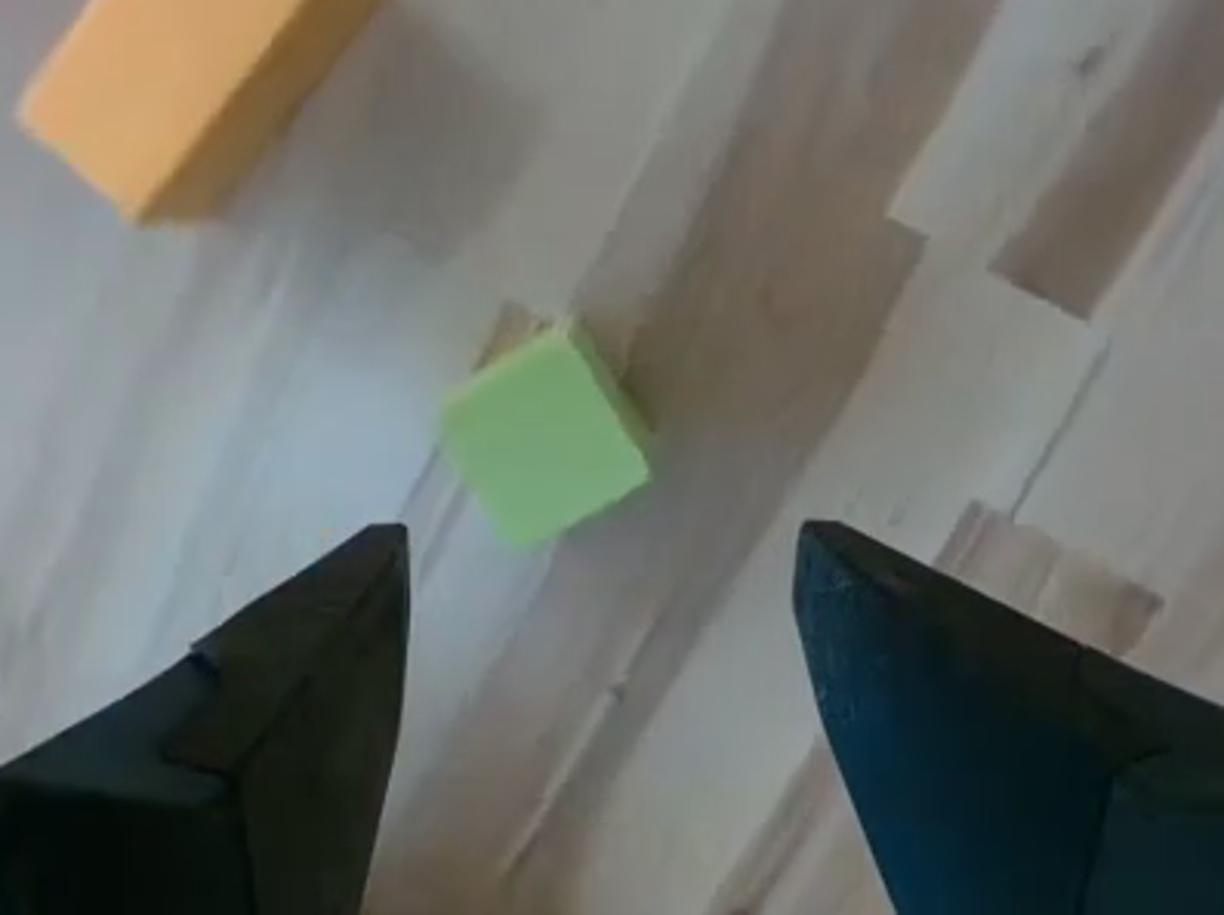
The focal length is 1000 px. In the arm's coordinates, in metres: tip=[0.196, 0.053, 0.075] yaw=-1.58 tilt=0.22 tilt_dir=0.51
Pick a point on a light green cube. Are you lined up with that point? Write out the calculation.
Light green cube: at (544, 439)
Where the gripper would land: (625, 455)
Error right in the image ≈ -0.013 m
Error up in the image ≈ 0.002 m
Image right, in the arm's axes = (cos(yaw), sin(yaw)) = (cos(-1.58), sin(-1.58)) = (-0.009, -1.000)
Image up, in the arm's axes = (-sin(yaw), cos(yaw)) = (1.000, -0.009)
Move = error right * image right + error up * image up = -0.013 * (-0.009, -1.000) + 0.002 * (1.000, -0.009) = (0.002, 0.013) m
New position = tip + move = (0.196, 0.053) + (0.002, 0.013) = (0.198, 0.066) m
Distance to move = sqrt(0.002^2 + 0.013^2) = 0.013 m
Lined up (within 0.02 m)? 0.013 < 0.02, so yes
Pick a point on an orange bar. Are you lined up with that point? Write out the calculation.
Orange bar: at (198, 26)
Where the gripper would land: (625, 455)
Error right in the image ≈ -0.072 m
Error up in the image ≈ 0.071 m
Image right, in the arm's axes = (cos(yaw), sin(yaw)) = (cos(-1.58), sin(-1.58)) = (-0.009, -1.000)
Image up, in the arm's axes = (-sin(yaw), cos(yaw)) = (1.000, -0.009)
Move = error right * image right + error up * image up = -0.072 * (-0.009, -1.000) + 0.071 * (1.000, -0.009) = (0.072, 0.071) m
New position = tip + move = (0.196, 0.053) + (0.072, 0.071) = (0.268, 0.124) m
Distance to move = sqrt(0.072^2 + 0.071^2) = 0.101 m
Lined up (within 0.02 m)? 0.101 >= 0.02, so no
